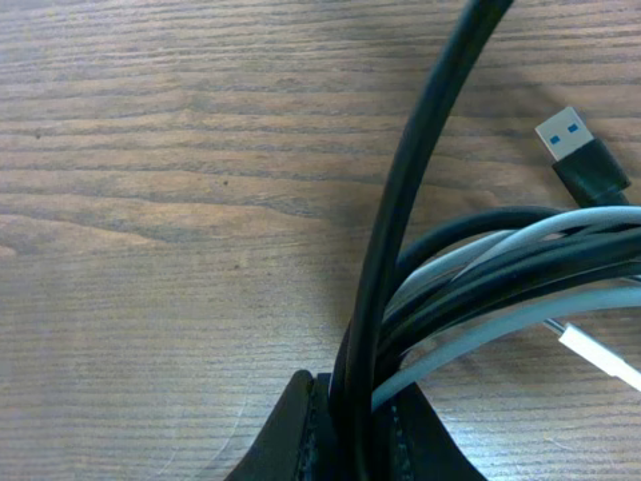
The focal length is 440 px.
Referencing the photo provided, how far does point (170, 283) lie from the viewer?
0.215 metres

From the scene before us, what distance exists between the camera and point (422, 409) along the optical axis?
0.071m

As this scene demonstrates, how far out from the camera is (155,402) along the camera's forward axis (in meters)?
0.206

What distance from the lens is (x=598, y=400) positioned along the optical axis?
177 mm

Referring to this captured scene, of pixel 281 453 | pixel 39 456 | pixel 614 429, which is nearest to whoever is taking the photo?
pixel 281 453

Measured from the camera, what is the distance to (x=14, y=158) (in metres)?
0.240

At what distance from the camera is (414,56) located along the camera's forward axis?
216 mm

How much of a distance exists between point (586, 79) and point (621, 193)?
6.0 cm

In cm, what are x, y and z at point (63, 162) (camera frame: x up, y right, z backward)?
(4.1, -13.3, -23.5)

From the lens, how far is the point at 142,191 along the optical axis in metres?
0.225

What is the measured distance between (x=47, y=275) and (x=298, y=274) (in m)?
0.126

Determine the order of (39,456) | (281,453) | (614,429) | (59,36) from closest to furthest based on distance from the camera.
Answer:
(281,453), (614,429), (39,456), (59,36)

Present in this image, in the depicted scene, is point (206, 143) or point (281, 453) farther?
point (206, 143)

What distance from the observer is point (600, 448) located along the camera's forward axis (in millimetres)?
173

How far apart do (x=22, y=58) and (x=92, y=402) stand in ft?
0.621

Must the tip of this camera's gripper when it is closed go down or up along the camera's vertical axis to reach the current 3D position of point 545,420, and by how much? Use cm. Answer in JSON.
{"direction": "down", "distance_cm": 4.4}

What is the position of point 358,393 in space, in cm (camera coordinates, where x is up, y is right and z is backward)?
(-2.7, 0.7, -7.6)

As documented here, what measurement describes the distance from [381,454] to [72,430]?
19.0 centimetres

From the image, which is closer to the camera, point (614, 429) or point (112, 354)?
point (614, 429)

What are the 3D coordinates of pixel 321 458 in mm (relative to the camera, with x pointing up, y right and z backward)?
(-36, 0, -71)

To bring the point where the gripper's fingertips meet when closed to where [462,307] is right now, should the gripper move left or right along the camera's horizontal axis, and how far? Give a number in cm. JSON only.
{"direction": "right", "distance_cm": 1.9}

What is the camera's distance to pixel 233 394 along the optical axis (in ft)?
0.660

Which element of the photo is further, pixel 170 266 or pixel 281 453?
pixel 170 266

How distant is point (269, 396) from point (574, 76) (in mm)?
211

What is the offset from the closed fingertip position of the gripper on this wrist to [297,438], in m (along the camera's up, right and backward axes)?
(0.005, -0.010, 0.031)

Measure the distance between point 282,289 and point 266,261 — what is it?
0.016 meters

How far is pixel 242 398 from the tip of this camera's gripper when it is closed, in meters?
0.119
